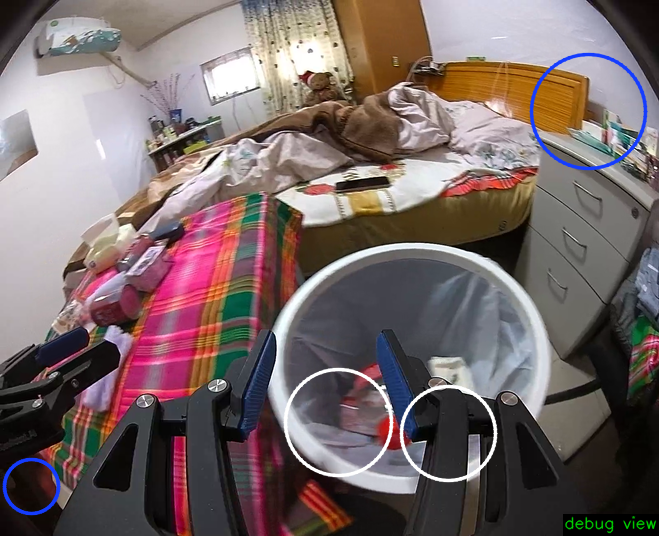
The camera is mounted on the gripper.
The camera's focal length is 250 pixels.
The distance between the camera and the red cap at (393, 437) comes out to 16.3 cm.
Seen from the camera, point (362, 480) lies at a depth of 11.4 cm.
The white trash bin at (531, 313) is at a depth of 16.4 cm.
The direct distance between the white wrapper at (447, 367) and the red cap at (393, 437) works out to 11.7 cm.
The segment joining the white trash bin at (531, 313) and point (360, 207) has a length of 49.4 cm.
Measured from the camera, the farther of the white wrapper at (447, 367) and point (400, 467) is the white wrapper at (447, 367).
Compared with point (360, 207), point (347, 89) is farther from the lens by 141.5 cm.
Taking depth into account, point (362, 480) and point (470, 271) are 21.8 cm apart.
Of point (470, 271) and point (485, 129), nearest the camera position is point (470, 271).
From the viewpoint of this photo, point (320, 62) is 186.4 cm away.
